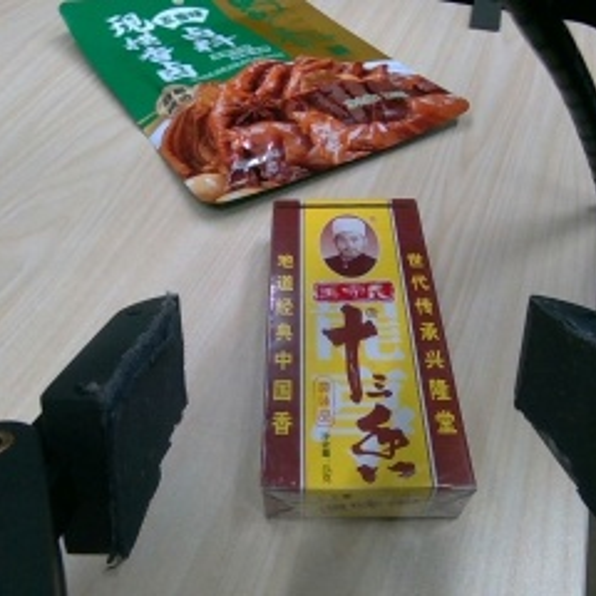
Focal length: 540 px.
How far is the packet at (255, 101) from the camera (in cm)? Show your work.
True size ≈ 19.1 cm
Endpoints: (120, 101), (465, 101)
Size in pixels = 465 − 120 = 345 px
Distance = focal length × true size ÷ size in pixels = 540 × 19.1 ÷ 345 = 29.9 cm
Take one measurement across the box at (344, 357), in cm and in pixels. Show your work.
True size ≈ 5.6 cm
Endpoints: (269, 357), (448, 357)
Size in pixels = 448 − 269 = 179 px
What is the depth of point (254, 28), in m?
0.350
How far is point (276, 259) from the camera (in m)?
0.196
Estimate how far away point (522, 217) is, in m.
0.248
